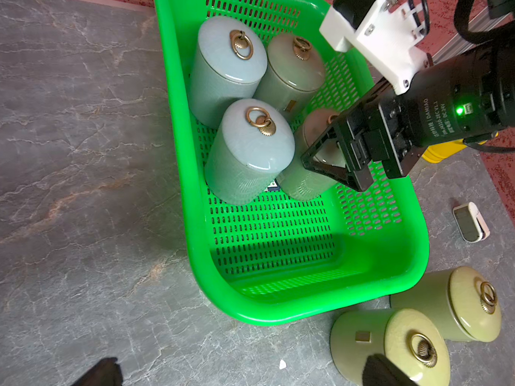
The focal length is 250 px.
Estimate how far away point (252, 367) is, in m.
0.272
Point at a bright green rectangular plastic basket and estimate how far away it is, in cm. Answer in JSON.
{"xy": [288, 259], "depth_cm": 32.1}
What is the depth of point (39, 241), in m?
0.240
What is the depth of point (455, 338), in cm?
29.7
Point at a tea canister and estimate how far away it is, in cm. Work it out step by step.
Pixel: (231, 57)
Endpoints: (192, 67), (260, 79)
Size in pixels = sqrt((260 - 192)^2 + (79 - 67)^2) = 69 px
Physical size: about 7.5 cm
Distance = focal length * physical size / size in pixels = 250 * 7.5 / 69 = 27.2 cm
